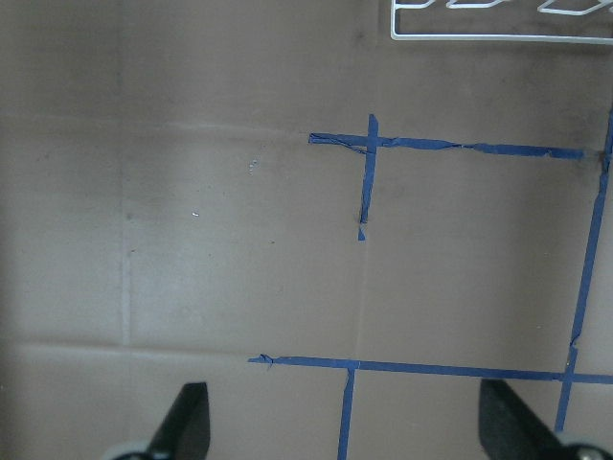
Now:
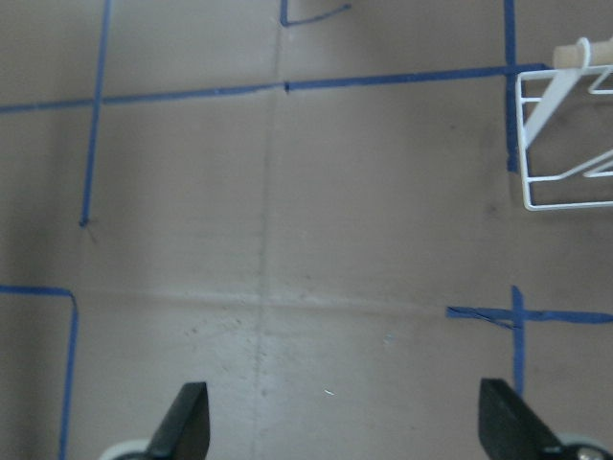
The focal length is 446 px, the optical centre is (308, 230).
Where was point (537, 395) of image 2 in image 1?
[381, 212]
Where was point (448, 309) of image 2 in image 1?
[311, 135]
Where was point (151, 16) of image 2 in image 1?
out of view
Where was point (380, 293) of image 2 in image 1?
[247, 119]
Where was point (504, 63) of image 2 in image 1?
out of view
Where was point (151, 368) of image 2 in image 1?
[2, 196]
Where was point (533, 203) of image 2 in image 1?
[397, 32]
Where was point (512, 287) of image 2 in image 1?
[370, 115]
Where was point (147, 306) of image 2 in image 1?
out of view
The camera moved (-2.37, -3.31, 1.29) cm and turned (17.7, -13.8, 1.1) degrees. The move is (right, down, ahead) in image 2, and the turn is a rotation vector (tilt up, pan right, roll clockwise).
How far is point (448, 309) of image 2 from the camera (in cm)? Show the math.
Same point in image 1: (311, 135)
Lens distortion: small
Corrected for the turn = (311, 135) rotated by (-17.7, 13.8, -1.1) degrees = (420, 273)
Disparity in y = 273 − 309 = -36 px
Pixels from centre = 273 − 230 = 43 px
Depth = (focal length × move down − pixels from centre × move ahead) ÷ disparity = (446 × (-3.31) − 43 × 1.29) ÷ (-36) = (-1476.26 − 55.47) ÷ (-36) = -1531.73 ÷ (-36) = 42.5 cm
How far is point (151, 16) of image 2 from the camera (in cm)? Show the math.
Same point in image 1: out of view, so can't triangulate
Depth ≈ 56.8 cm
